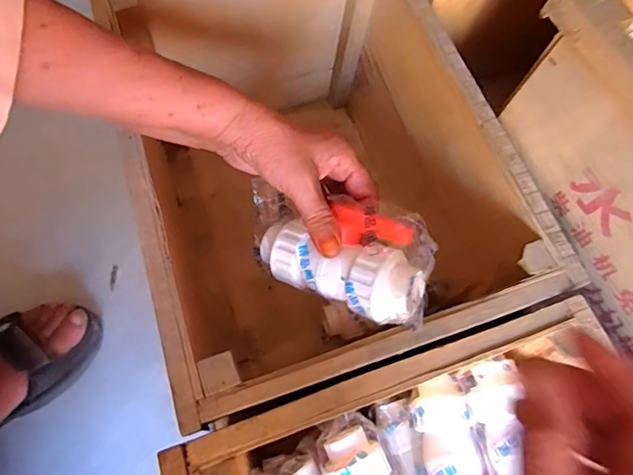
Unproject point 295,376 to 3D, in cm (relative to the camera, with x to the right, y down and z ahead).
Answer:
(-1.4, 9.0, 31.8)

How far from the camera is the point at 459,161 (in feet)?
1.531

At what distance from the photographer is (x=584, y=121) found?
0.358 meters

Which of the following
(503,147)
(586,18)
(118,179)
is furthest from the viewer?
(118,179)

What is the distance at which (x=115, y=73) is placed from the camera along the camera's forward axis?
11.01 inches

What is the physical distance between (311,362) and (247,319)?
11.19 inches

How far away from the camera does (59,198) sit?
0.665 meters

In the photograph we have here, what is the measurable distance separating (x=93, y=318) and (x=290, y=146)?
1.258 feet

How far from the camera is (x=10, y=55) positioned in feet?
0.767

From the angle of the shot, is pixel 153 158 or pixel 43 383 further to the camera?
pixel 153 158

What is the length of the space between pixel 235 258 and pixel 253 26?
286 mm

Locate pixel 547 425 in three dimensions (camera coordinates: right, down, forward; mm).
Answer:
(86, 69, 184)

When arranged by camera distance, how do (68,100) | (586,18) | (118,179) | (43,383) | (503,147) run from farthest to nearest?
(118,179), (43,383), (503,147), (586,18), (68,100)

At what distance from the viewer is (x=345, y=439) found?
15.43 inches

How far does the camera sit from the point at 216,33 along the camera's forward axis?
0.516 meters

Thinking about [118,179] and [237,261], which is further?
[118,179]

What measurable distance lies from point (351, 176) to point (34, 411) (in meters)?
0.449

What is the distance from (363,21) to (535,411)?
0.480m

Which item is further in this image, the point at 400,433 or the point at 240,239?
the point at 240,239

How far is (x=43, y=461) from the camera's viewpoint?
1.690 ft

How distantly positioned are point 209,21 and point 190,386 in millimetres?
377

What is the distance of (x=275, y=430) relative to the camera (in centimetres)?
30.8

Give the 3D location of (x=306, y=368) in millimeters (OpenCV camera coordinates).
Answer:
(-7, 86, 320)
